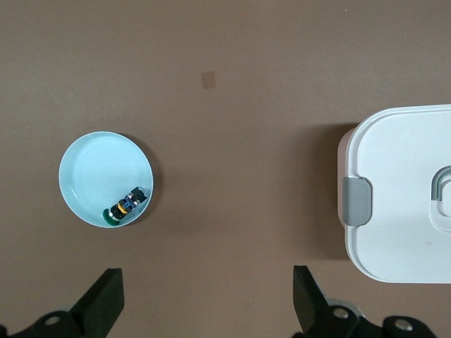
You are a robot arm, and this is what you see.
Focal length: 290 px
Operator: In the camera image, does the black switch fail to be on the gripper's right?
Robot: yes
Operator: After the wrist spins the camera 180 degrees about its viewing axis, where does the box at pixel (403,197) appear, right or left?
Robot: left
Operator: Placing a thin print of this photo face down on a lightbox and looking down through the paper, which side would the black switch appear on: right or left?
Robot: right
